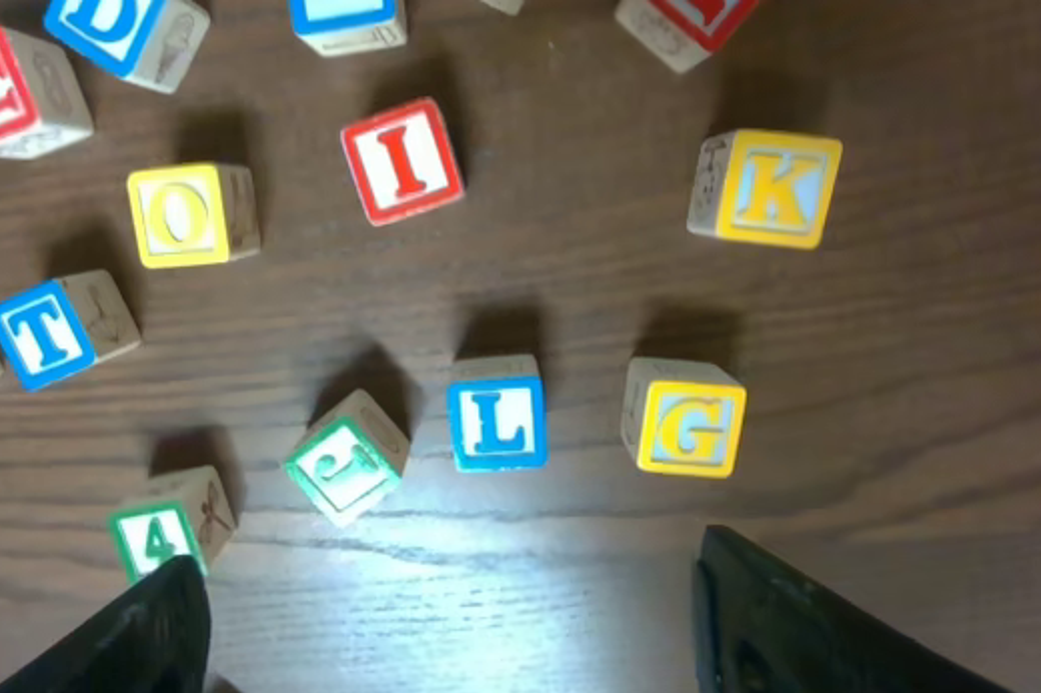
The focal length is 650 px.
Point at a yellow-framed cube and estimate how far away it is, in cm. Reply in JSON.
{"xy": [685, 399], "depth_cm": 20.0}
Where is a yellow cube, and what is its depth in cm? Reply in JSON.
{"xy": [765, 171], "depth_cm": 18.3}
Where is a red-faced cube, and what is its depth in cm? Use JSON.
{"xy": [401, 157], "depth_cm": 19.1}
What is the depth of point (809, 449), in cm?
23.2
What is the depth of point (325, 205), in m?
0.227
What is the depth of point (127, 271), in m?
0.239
